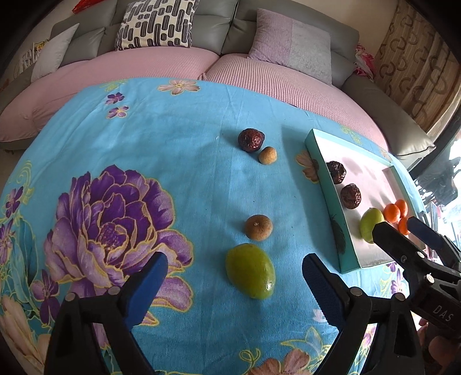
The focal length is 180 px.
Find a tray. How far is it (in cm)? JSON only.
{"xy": [325, 190], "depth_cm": 21.5}
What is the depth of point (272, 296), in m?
0.14
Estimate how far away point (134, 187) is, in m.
0.17
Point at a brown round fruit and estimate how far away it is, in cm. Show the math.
Location: (258, 227)
Edge pixels: (244, 228), (272, 228)
Size in the image = 272 - 244 = 28 px
True size ~ 2.6 cm
Distance from the camera = focal length * true size / size in the image = 180 * 2.6 / 28 = 16.7 cm
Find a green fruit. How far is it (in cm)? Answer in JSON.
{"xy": [249, 271], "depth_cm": 12.6}
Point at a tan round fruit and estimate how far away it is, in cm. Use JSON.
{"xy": [267, 155], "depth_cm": 21.7}
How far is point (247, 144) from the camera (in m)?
0.22
